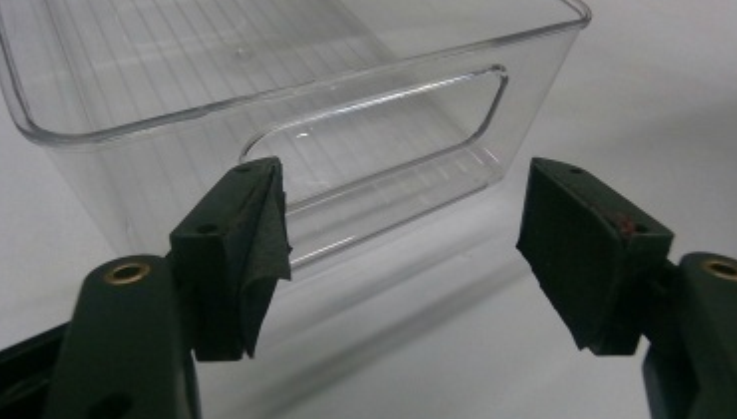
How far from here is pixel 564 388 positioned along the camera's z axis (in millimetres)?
143

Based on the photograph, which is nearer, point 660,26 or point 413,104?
point 413,104

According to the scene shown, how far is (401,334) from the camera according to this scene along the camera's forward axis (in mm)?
149

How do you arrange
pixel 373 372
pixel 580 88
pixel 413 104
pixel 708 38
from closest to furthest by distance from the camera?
pixel 373 372 < pixel 413 104 < pixel 580 88 < pixel 708 38

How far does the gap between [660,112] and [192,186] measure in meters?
0.266

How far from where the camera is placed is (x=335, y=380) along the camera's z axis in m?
0.138

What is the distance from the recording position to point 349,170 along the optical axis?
0.625ft

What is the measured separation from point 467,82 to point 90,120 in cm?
18.7

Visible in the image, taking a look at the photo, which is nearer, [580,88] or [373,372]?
[373,372]

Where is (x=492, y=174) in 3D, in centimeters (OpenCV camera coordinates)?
(5.8, -1.6, 20.0)

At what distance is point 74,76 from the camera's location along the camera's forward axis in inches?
8.21

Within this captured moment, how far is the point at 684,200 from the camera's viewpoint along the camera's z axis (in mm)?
206

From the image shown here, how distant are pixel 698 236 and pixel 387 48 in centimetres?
18.7

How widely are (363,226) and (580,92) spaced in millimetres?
168

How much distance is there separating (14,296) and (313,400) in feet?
0.335

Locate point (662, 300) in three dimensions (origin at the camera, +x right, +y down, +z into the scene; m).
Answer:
(0.052, 0.016, 0.074)

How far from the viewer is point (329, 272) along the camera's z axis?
0.528 feet

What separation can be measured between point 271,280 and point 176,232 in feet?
0.074

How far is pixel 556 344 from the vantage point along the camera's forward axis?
153mm

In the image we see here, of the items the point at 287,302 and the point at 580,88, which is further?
the point at 580,88

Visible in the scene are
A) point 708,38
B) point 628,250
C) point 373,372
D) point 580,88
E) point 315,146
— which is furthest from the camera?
point 708,38

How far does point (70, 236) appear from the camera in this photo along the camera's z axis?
0.157 metres

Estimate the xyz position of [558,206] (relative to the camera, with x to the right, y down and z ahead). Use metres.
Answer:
(0.042, -0.001, 0.093)
